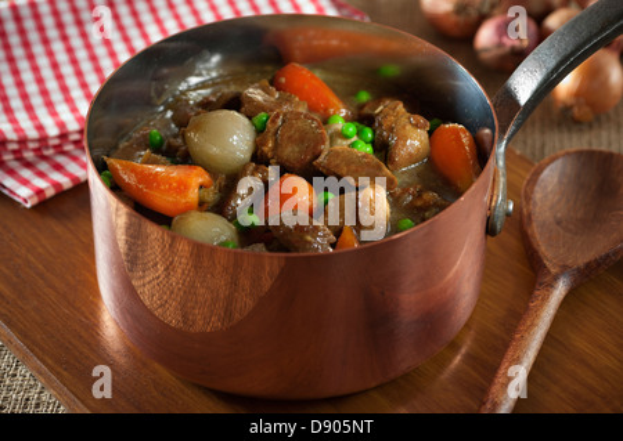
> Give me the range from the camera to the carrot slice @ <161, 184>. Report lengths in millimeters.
509 mm
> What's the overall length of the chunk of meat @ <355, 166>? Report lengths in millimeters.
36 mm
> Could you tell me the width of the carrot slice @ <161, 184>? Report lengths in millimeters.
19 mm
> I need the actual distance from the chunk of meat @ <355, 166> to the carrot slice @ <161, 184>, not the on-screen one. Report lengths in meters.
0.084 m
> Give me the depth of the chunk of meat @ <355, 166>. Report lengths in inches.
20.6 in
